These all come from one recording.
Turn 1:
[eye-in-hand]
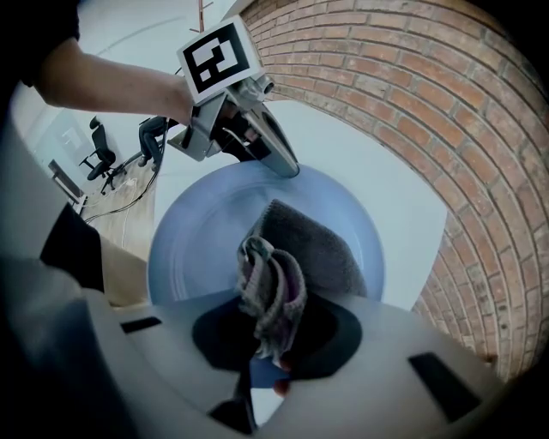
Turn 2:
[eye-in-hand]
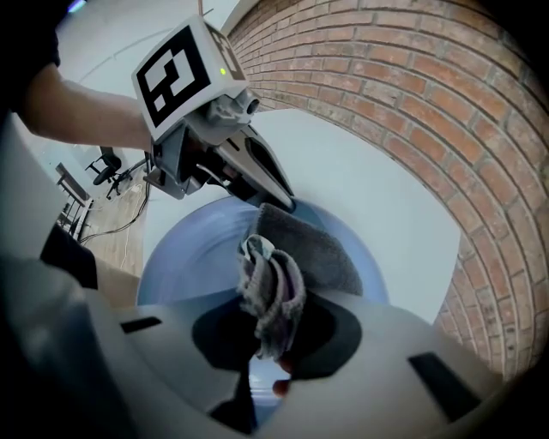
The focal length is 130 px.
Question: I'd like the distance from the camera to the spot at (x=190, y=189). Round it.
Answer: about 13 cm

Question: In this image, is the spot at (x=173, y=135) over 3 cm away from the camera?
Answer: yes

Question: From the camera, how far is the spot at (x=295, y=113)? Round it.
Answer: about 48 cm

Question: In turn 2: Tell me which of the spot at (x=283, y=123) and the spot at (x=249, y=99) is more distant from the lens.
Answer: the spot at (x=283, y=123)

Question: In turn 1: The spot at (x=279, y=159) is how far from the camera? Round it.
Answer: about 15 cm

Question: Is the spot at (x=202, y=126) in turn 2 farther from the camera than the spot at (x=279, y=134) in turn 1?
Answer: no

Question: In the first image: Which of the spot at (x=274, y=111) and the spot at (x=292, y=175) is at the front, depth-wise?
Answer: the spot at (x=292, y=175)

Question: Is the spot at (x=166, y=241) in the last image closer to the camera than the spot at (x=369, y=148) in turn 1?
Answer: yes

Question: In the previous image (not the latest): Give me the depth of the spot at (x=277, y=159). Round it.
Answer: about 15 cm

